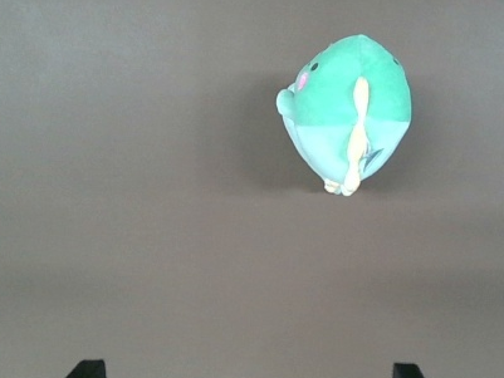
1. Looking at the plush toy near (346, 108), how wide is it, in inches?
4.6 inches
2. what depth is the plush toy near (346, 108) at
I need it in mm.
394 millimeters
